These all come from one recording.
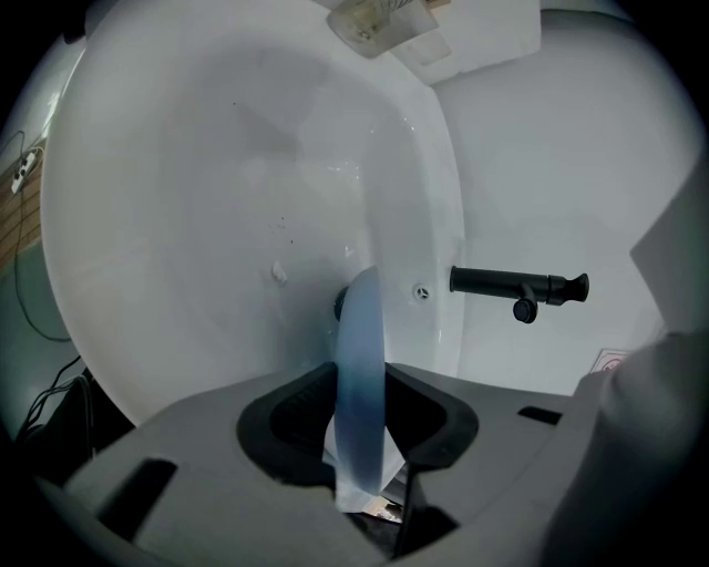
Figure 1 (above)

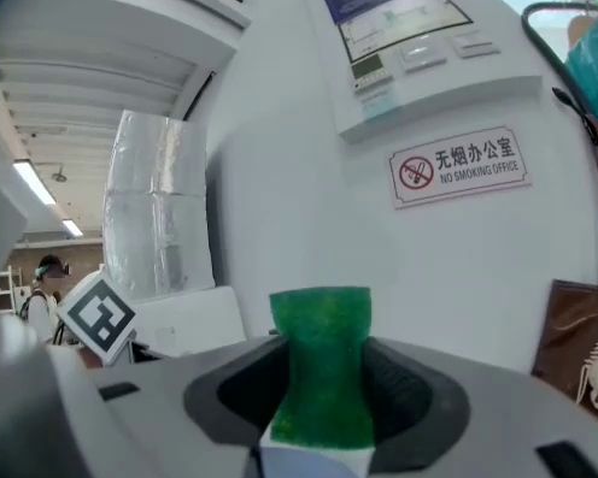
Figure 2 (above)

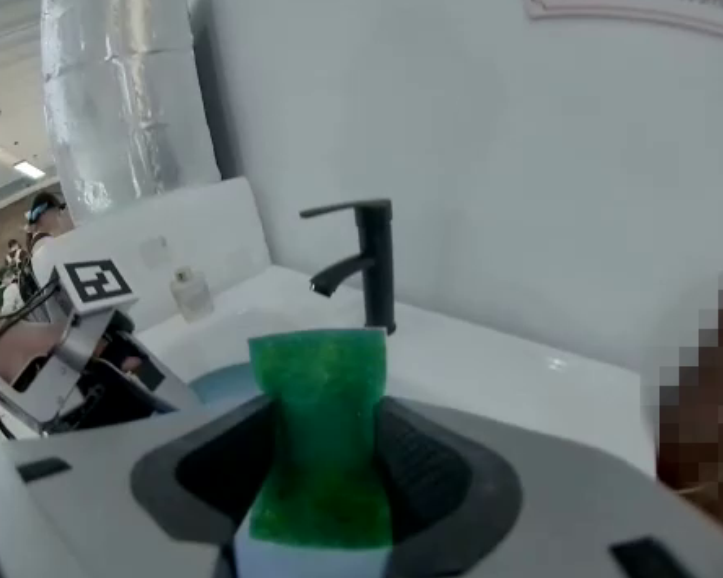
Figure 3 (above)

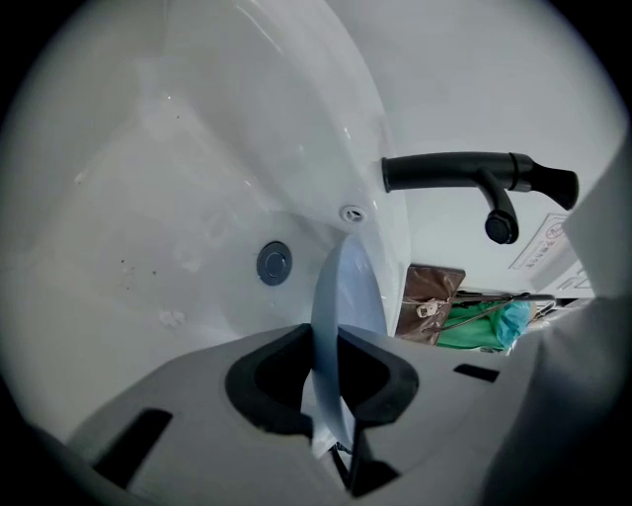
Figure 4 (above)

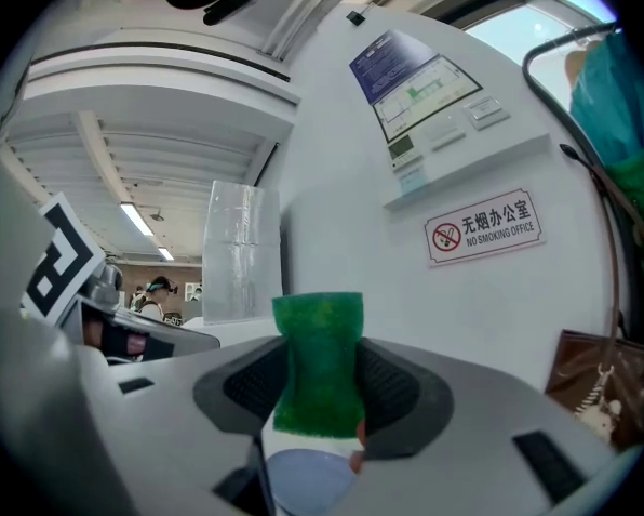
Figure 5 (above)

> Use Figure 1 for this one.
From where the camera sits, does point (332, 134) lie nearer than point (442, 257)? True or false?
True
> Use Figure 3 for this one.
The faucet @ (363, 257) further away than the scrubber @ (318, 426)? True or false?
True
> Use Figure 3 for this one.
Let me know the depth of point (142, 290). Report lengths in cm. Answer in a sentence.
The camera sees point (142, 290) at a depth of 38.6 cm.
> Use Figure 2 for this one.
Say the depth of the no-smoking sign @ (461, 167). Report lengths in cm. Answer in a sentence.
The camera is separated from the no-smoking sign @ (461, 167) by 23.7 cm.
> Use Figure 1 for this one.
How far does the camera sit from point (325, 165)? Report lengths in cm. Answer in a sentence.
From where the picture was taken, point (325, 165) is about 18.8 cm away.
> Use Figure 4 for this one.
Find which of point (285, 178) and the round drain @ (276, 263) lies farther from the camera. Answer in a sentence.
Ranking point (285, 178) and the round drain @ (276, 263) by depth, the farther comes out as the round drain @ (276, 263).
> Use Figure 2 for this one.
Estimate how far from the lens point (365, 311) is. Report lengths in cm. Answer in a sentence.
The camera sees point (365, 311) at a depth of 9.2 cm.
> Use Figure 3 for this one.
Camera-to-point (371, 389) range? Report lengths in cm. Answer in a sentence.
Point (371, 389) has a depth from the camera of 9.7 cm.
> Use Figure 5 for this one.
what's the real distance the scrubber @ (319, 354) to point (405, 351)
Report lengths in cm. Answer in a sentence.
In the real scene, the scrubber @ (319, 354) and point (405, 351) are separated by 5.2 cm, point to point.
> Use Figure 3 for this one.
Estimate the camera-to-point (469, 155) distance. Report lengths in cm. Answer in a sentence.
Point (469, 155) has a depth from the camera of 26.8 cm.
